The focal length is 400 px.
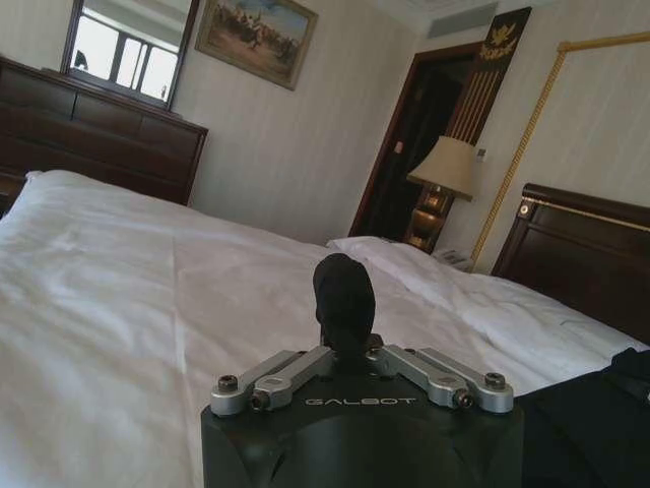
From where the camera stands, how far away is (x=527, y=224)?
215.2 centimetres

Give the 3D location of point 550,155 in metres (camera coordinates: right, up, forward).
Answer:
(1.217, 0.513, 2.166)

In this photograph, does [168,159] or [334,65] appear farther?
[334,65]

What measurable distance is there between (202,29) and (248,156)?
951mm

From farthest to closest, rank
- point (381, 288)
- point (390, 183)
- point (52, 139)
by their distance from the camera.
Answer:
point (390, 183)
point (52, 139)
point (381, 288)

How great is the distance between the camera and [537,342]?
1.01 metres

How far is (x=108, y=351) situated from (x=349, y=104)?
3348 mm

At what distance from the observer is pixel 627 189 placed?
180.2cm

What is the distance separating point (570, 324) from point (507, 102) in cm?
159.7

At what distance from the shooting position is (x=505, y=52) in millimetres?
2588

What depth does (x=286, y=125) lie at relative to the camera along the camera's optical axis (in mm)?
3331

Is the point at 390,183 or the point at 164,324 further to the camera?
the point at 390,183

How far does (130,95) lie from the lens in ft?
9.17

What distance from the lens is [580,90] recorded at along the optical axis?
210.0 cm

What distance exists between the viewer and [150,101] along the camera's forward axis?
2.85 m

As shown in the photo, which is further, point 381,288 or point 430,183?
point 430,183

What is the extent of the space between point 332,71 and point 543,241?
2203mm

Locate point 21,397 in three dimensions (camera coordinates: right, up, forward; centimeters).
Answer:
(-28.3, -13.7, 36.8)

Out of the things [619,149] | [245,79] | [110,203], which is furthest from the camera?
[245,79]

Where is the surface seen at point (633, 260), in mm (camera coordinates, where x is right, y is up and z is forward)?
(1306, -49, 1696)

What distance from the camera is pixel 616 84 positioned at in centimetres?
193.8

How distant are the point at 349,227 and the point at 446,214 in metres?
1.32

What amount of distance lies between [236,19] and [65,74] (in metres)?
1.22
